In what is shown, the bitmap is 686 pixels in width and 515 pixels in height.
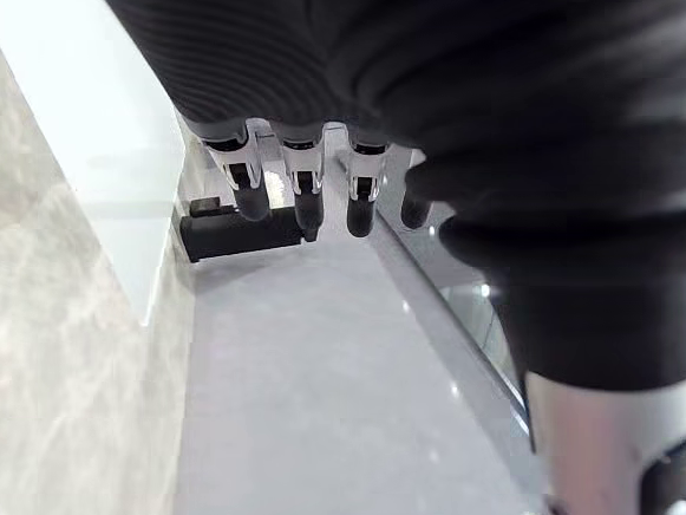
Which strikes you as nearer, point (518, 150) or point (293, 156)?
point (518, 150)

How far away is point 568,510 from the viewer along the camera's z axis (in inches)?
2.45

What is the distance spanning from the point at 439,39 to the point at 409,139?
0.018m

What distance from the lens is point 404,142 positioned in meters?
0.068

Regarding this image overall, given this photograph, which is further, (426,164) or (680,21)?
(426,164)

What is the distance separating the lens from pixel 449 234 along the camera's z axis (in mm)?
64

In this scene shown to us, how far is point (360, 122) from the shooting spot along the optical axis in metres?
0.087

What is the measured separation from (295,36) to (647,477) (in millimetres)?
90

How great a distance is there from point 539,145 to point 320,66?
0.040 meters

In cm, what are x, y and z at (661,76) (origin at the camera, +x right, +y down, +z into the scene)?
(3.7, -2.1, 4.0)

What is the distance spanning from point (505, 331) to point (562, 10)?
0.158 ft

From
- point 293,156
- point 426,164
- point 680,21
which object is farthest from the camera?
point 293,156

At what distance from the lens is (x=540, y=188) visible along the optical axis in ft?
0.158

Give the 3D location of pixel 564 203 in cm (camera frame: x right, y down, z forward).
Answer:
(3.0, -0.7, 4.7)

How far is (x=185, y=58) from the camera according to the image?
0.225 ft

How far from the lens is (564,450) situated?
0.061 m

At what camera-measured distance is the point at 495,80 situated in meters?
0.045
